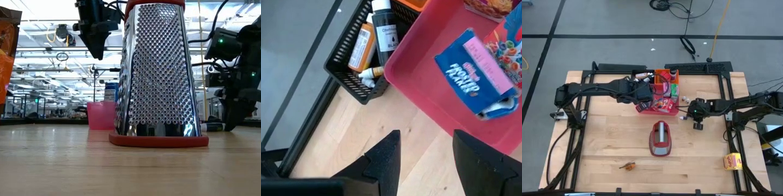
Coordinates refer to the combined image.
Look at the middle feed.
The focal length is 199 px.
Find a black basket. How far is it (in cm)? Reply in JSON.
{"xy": [363, 51], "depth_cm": 32.1}
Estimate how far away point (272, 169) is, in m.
0.42
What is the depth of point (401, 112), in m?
0.33
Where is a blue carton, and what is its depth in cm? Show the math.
Pixel: (478, 69)
Edge pixels: (451, 44), (495, 103)
Apparent size = √((495 − 451)² + (103 − 44)²) = 74 px
True size ≈ 6.4 cm
Depth = focal length × true size / apparent size = 199 × 6.4 / 74 = 17.2 cm
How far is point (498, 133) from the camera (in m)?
0.27
